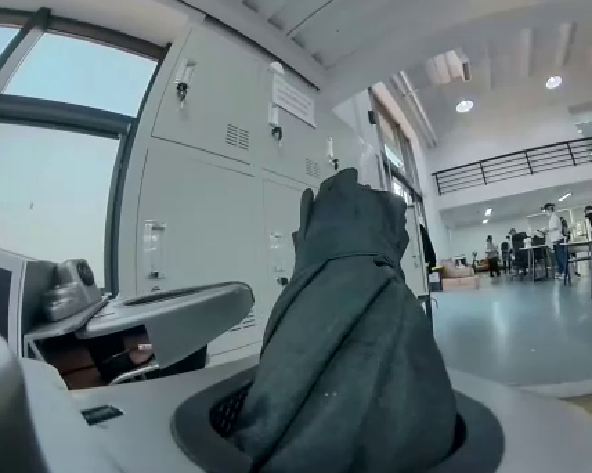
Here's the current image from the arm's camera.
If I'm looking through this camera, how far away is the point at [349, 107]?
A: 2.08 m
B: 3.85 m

A

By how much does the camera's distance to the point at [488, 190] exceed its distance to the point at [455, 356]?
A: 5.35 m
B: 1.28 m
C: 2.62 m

C

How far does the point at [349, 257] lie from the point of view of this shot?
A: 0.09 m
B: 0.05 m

A

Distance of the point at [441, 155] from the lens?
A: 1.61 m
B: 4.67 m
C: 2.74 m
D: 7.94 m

B

